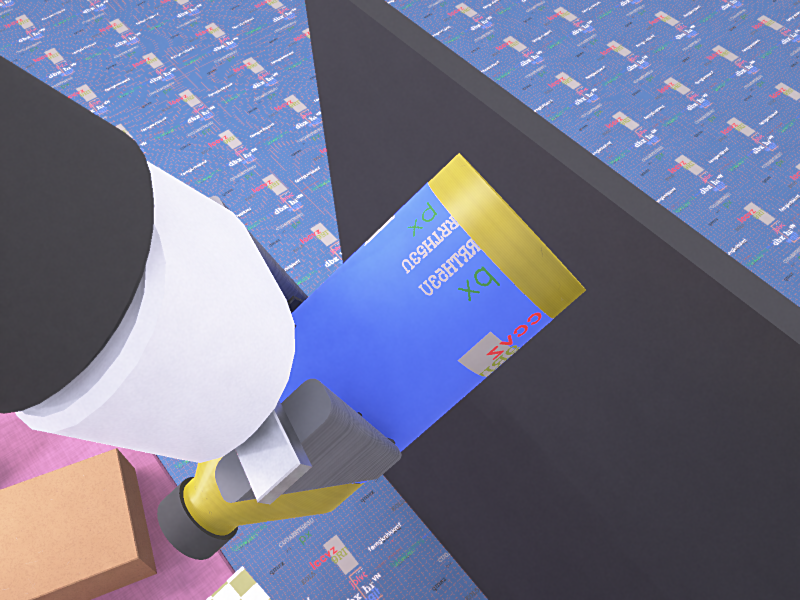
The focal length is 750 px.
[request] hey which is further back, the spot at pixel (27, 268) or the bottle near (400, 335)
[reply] The bottle near (400, 335)
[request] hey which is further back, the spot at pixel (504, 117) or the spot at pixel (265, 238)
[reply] The spot at pixel (265, 238)
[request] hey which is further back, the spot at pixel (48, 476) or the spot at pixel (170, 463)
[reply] The spot at pixel (170, 463)
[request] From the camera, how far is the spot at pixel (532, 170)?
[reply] 49.8 cm
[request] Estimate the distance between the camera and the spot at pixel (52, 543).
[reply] 54.9 cm
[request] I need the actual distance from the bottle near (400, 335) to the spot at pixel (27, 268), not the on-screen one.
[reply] 12.5 cm
